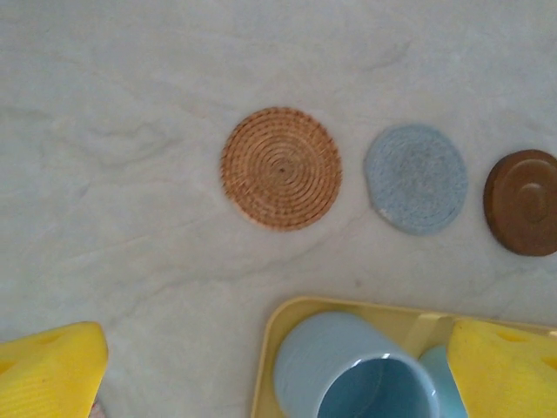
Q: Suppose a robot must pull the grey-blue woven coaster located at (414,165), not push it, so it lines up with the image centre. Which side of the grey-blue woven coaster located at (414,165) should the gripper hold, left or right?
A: Left.
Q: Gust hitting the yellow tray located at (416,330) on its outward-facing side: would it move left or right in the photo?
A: Left.
